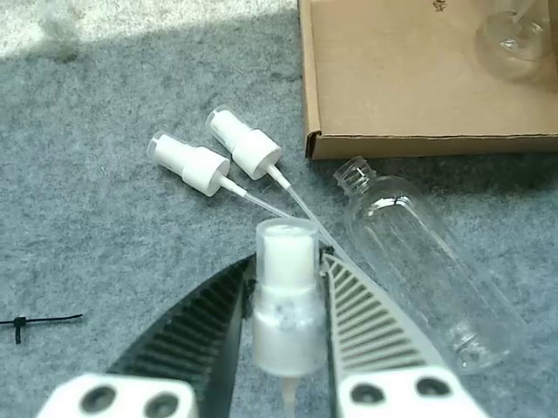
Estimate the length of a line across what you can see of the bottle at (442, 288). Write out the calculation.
Real span ≈ 13.1 cm
Edge pixels: (340, 167), (502, 359)
Apparent span = √((502 - 340)² + (359 - 167)²) = 251 px
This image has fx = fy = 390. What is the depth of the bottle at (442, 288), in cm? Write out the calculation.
Depth = focal length × real span / apparent span = 390 × 13.1 / 251 = 20.4 cm
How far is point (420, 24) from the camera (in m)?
0.231
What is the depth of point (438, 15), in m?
0.231
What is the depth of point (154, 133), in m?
0.230
